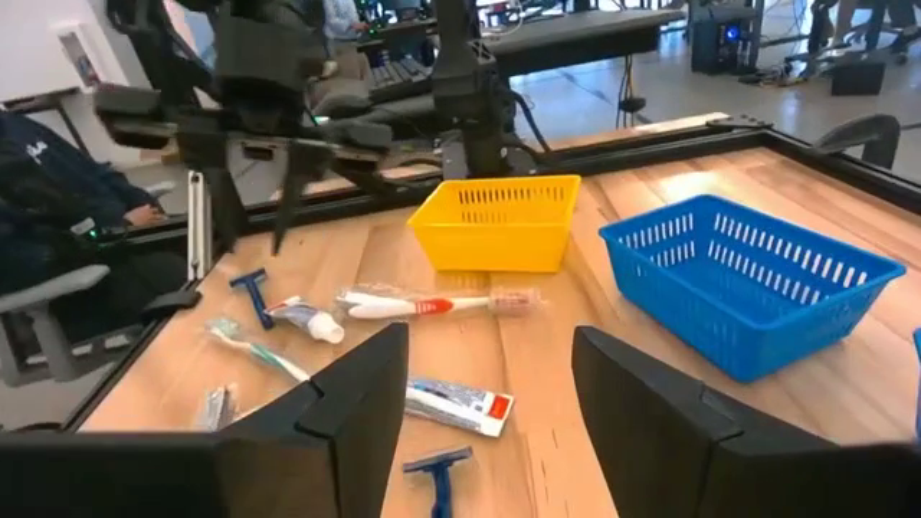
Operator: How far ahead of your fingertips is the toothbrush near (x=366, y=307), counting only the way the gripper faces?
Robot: 10.8 inches.
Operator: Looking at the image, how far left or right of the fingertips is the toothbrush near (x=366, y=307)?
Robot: Left 3.6 inches.
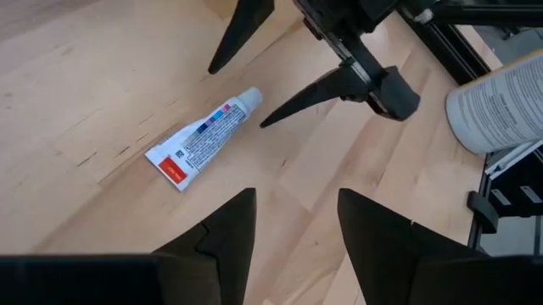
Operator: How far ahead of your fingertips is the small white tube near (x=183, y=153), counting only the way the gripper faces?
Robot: 3.7 inches.
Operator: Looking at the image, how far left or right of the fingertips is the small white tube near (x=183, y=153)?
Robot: Left 3.0 inches.
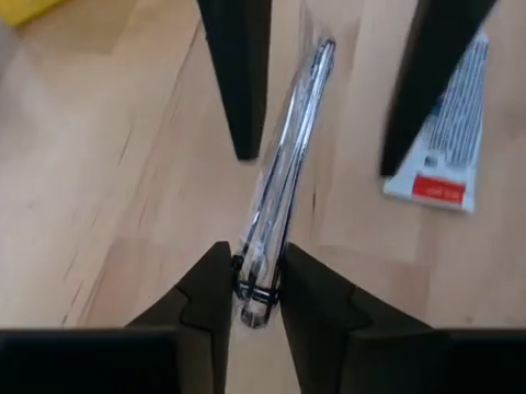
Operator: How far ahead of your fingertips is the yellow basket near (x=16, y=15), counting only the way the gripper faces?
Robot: 6.1 inches.
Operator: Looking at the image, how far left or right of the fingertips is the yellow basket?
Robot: Left 5.6 inches.
